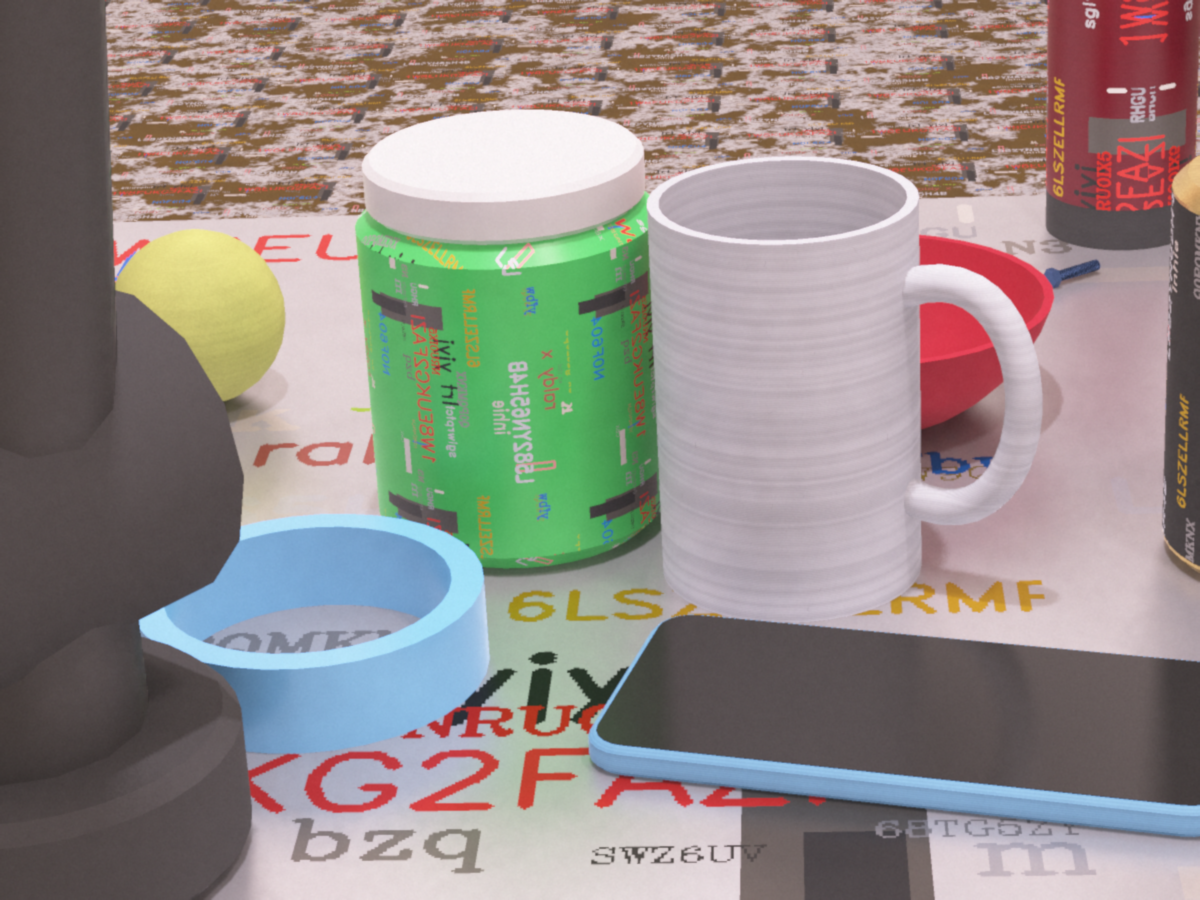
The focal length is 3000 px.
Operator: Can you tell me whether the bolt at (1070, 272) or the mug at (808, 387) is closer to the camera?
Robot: mug
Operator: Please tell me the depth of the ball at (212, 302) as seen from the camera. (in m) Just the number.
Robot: 0.942
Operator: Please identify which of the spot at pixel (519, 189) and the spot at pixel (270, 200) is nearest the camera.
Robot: spot at pixel (519, 189)
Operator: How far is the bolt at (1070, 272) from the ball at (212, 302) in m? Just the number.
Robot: 0.301
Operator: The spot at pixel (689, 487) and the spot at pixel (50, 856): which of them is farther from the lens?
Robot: spot at pixel (689, 487)
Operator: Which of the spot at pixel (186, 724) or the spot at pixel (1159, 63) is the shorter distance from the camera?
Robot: spot at pixel (186, 724)
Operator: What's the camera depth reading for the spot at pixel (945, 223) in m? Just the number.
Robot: 1.103
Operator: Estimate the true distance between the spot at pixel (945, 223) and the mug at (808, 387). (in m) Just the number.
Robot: 0.333
